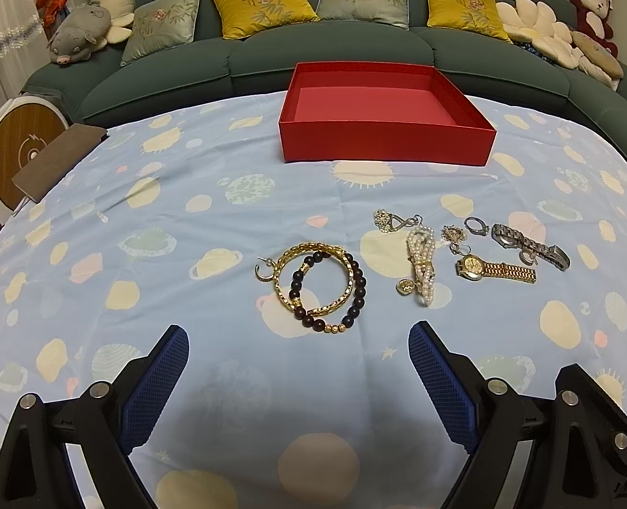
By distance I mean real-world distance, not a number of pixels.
d(point (370, 32), point (284, 163)) - 90.5 centimeters
Euclidean point (240, 152)–point (128, 241) - 16.9 centimeters
point (370, 32) depth from viewpoint - 82.3 centimeters
